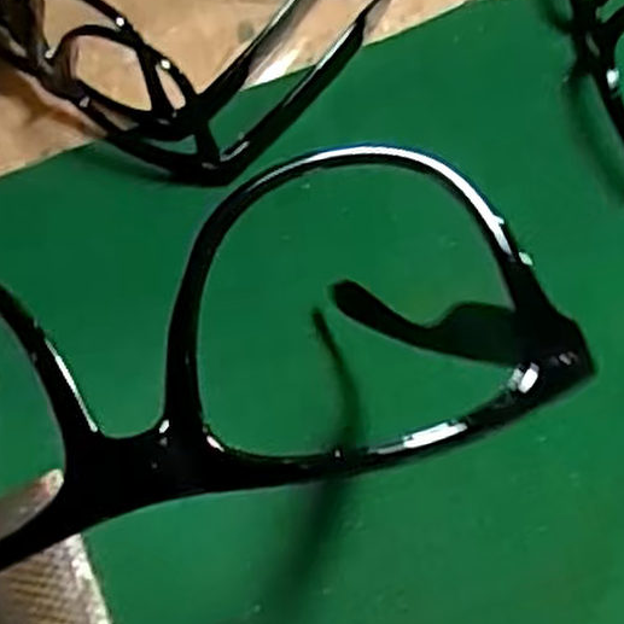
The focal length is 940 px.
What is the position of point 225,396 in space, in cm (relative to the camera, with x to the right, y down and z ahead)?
(-2.6, 2.5, 30.9)

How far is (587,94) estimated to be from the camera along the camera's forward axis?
33.0 centimetres

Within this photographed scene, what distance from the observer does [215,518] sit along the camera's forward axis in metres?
0.295

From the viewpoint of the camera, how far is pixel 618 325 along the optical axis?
0.960ft

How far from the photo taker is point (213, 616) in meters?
0.281

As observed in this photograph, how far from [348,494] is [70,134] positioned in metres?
0.163

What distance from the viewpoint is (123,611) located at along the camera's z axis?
0.939ft

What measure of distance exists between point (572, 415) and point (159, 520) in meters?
0.126

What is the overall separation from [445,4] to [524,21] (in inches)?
1.32

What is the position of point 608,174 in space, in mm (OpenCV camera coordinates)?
(104, -48, 318)

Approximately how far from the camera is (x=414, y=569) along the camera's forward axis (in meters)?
0.281

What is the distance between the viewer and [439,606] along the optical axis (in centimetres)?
27.8

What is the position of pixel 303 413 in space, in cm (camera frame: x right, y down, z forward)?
(-0.2, 3.1, 30.5)

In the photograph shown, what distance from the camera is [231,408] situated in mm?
309

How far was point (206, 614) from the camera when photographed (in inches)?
11.08

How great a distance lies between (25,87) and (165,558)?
0.174 metres
